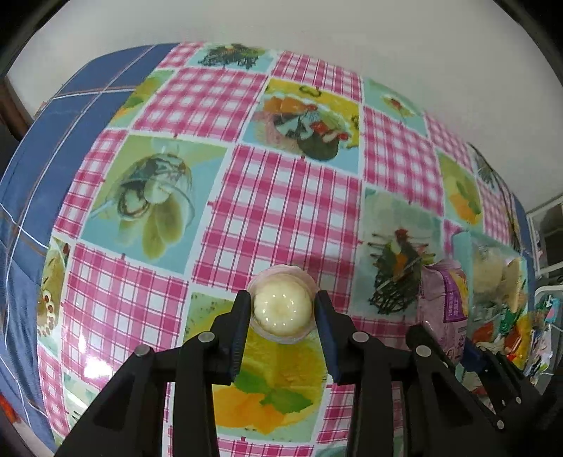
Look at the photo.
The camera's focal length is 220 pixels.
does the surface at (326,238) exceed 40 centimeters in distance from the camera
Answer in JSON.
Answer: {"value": false}
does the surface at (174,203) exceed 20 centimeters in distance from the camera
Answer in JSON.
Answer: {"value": false}
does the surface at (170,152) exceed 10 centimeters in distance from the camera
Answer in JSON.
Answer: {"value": true}
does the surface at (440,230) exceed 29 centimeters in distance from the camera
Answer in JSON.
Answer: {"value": false}
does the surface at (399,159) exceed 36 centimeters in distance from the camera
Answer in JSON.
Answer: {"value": false}
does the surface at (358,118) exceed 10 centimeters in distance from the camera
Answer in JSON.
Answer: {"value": true}
